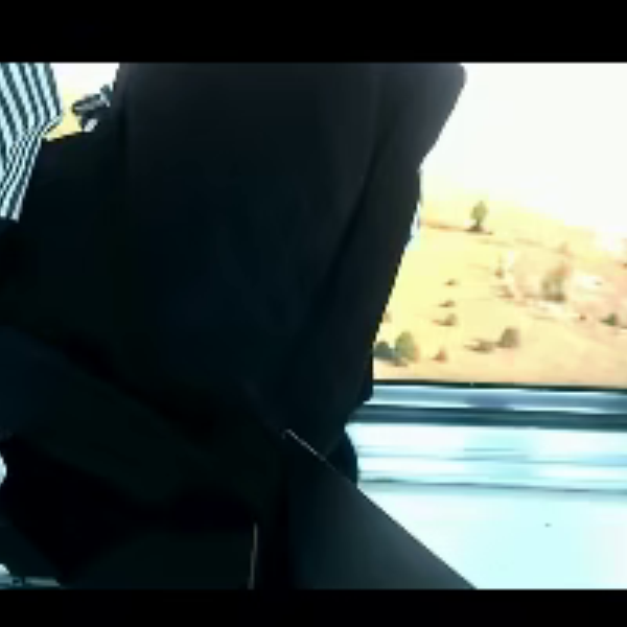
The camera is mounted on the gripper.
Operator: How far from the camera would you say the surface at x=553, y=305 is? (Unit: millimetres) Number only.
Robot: 433
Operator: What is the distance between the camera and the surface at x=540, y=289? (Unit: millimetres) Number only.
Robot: 431
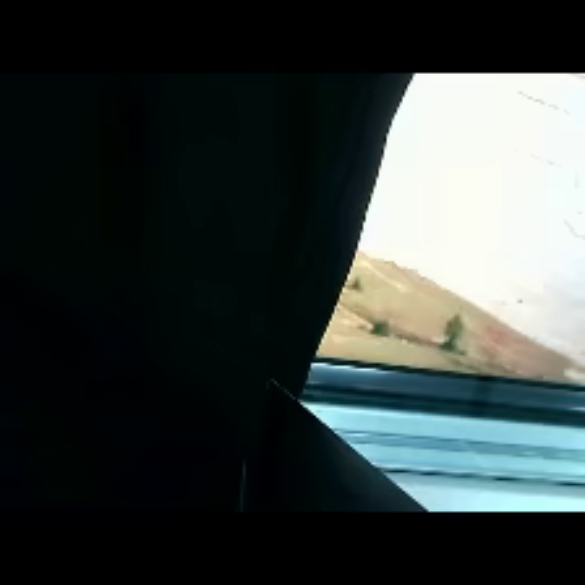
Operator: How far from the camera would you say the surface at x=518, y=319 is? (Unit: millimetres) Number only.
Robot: 362
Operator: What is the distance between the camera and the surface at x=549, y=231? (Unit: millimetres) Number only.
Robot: 348
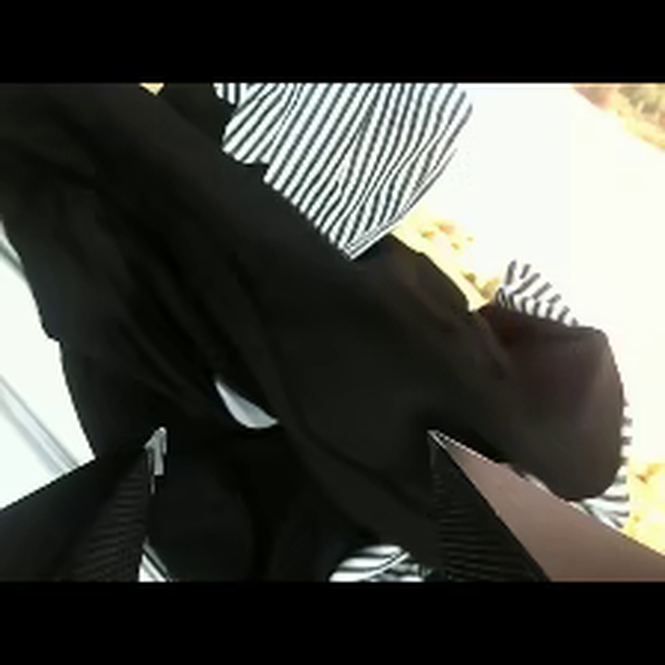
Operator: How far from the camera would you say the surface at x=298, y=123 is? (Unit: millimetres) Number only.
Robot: 464
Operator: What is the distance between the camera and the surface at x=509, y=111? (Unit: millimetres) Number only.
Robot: 462
